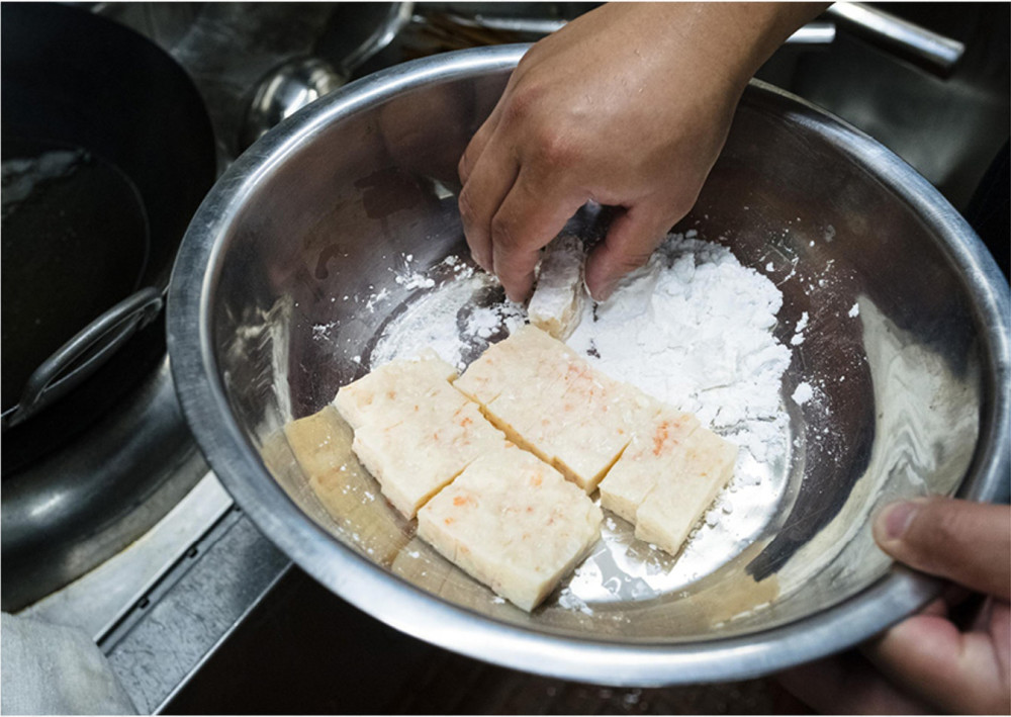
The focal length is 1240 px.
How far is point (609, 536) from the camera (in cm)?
55.8
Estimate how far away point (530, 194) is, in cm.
52.5
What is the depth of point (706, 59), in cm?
51.0
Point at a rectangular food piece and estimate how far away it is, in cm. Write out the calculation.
Location: (559, 406)
Endpoints: (482, 357), (622, 450)
Apparent span = sqrt((622 - 482)**2 + (450 - 357)**2) = 168 px
Actual span ~ 7.8 cm
Distance = focal length * actual span / apparent span = 1240 * 7.8 / 168 = 57.6 cm
